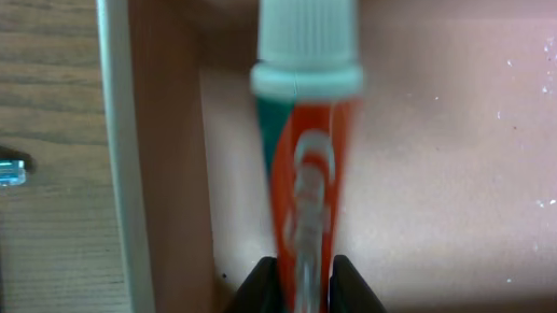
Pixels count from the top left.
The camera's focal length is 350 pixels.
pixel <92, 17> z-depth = 6.3 inches
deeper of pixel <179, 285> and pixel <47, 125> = pixel <47, 125>
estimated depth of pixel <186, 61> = 5.3 inches
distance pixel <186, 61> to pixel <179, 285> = 3.2 inches
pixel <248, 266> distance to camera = 6.9 inches
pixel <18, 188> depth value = 6.7 inches
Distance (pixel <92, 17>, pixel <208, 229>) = 4.3 inches
